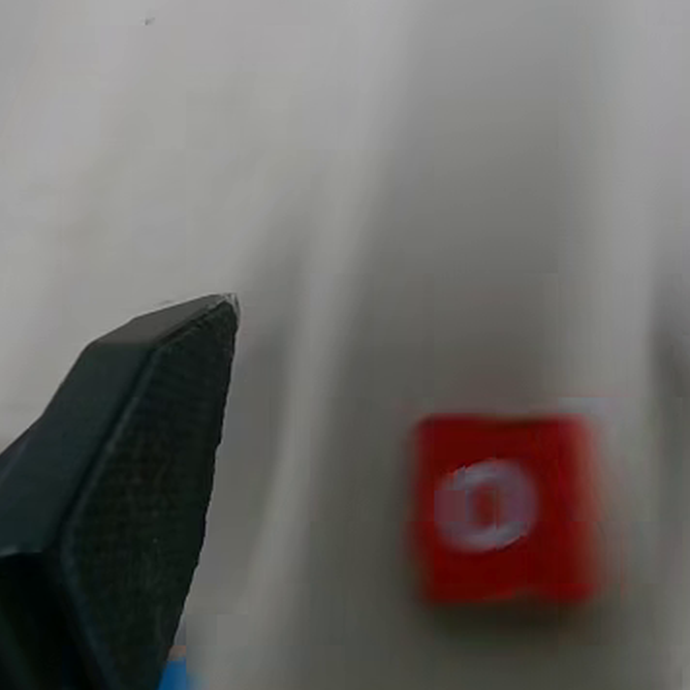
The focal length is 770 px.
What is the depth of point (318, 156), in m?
0.178
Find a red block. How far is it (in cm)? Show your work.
Location: (504, 524)
Edges: (415, 509), (594, 509)
Span in pixels = 594 - 415 = 179 px
Real span ≈ 3.0 cm
Depth = focal length × real span / span in pixels = 770 × 3.0 / 179 = 12.9 cm
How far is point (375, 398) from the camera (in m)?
0.147
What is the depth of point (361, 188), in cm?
17.3
